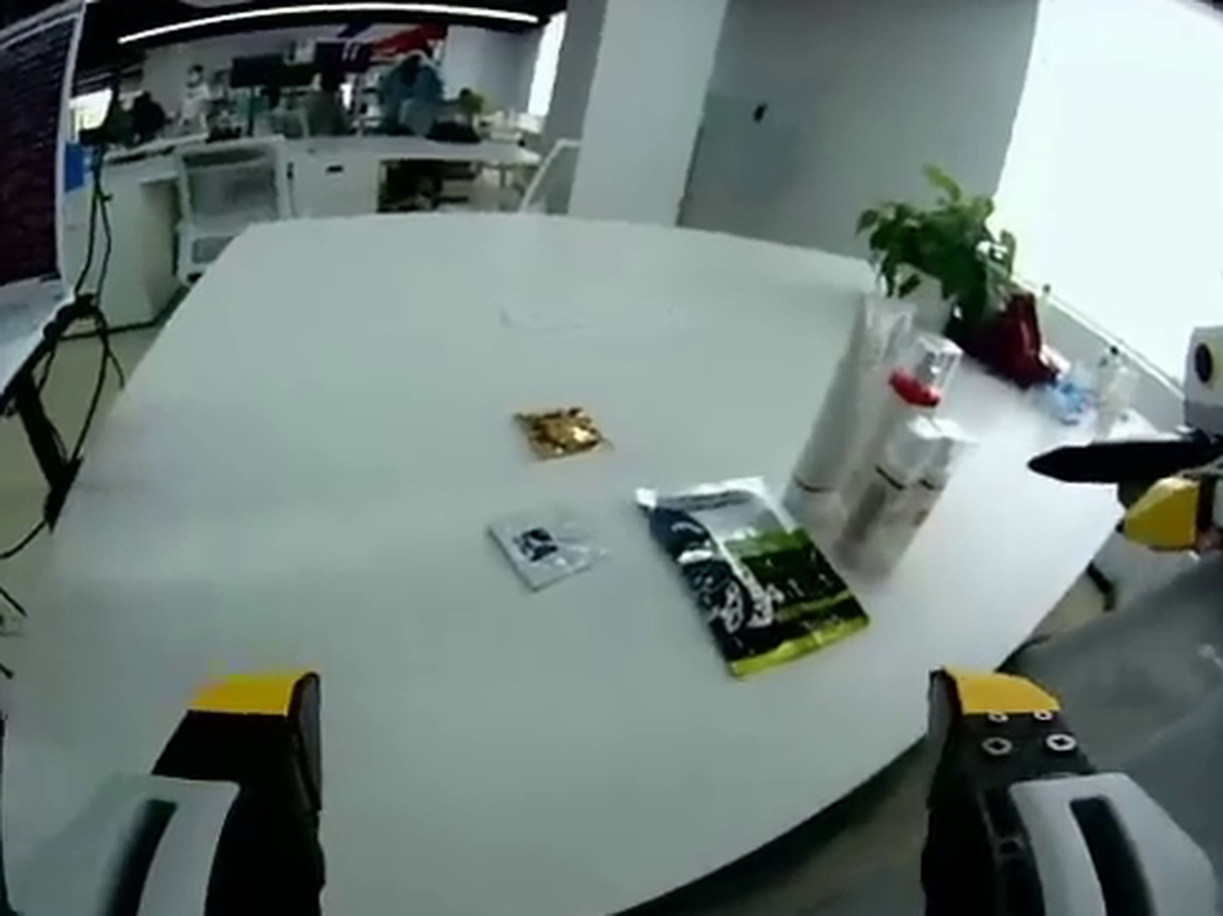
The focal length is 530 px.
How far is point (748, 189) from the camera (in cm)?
320.9
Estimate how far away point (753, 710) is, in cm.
25.8
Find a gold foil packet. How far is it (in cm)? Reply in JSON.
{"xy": [562, 431], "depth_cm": 44.5}
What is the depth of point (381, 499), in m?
0.339
